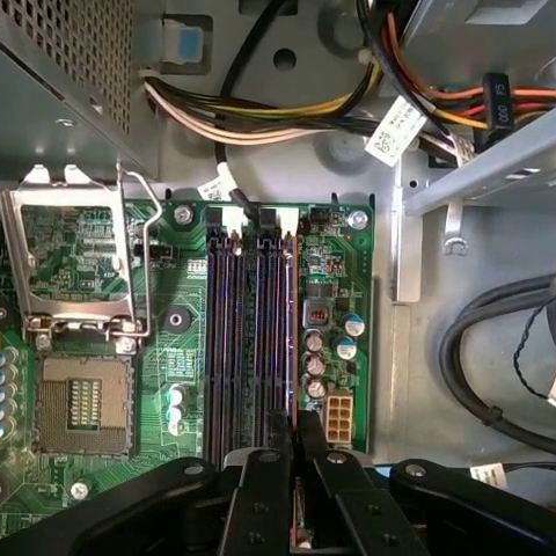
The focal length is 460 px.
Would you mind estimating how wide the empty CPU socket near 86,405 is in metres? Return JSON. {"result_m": 0.039}
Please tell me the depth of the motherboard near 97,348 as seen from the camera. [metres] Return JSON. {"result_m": 0.190}
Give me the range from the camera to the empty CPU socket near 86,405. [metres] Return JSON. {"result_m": 0.191}
